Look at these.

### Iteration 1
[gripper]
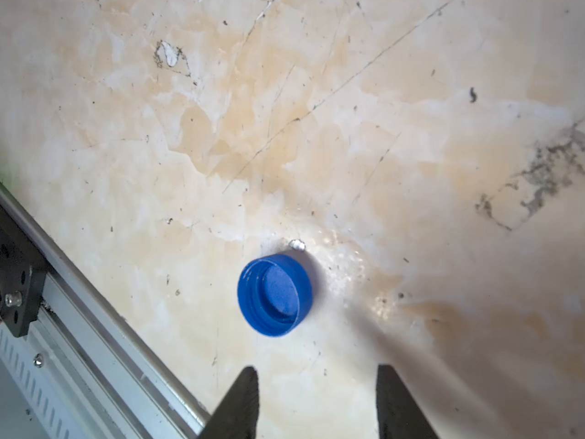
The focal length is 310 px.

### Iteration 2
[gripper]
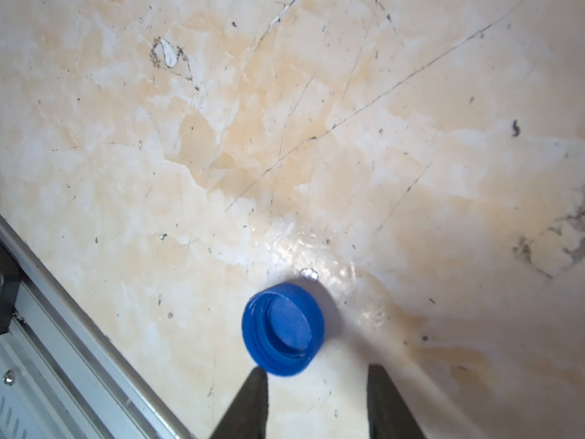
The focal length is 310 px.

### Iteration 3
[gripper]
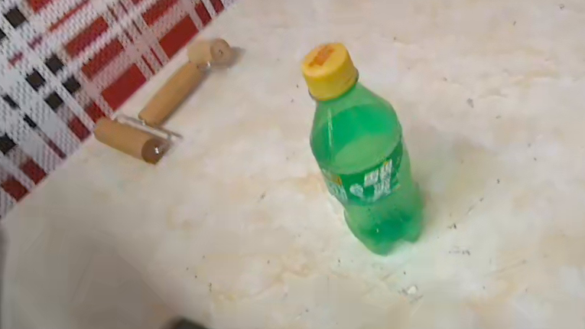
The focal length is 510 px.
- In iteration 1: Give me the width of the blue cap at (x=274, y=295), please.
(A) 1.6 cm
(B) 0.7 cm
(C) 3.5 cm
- C
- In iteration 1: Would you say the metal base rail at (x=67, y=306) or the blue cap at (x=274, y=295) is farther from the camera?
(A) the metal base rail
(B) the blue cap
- A
